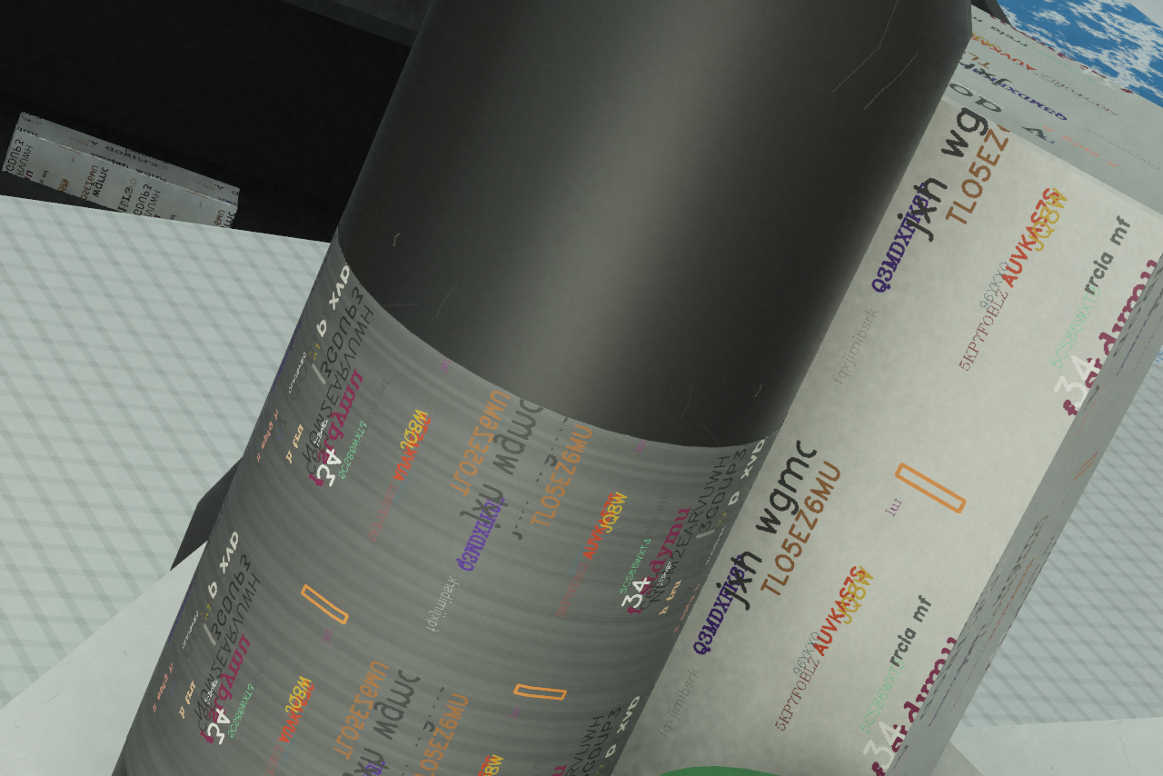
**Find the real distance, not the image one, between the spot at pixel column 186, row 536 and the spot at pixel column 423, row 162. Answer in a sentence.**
The Euclidean distance from the spot at pixel column 186, row 536 to the spot at pixel column 423, row 162 measures 0.538 m.

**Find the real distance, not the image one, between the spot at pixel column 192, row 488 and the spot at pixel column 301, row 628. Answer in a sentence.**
The Euclidean distance from the spot at pixel column 192, row 488 to the spot at pixel column 301, row 628 measures 0.816 m.

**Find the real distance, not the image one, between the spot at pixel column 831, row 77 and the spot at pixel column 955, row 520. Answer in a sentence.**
The Euclidean distance from the spot at pixel column 831, row 77 to the spot at pixel column 955, row 520 measures 0.130 m.

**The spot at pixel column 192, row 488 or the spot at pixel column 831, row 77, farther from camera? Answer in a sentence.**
Between the spot at pixel column 831, row 77 and the spot at pixel column 192, row 488, the one that lies farther from the camera is the spot at pixel column 192, row 488.

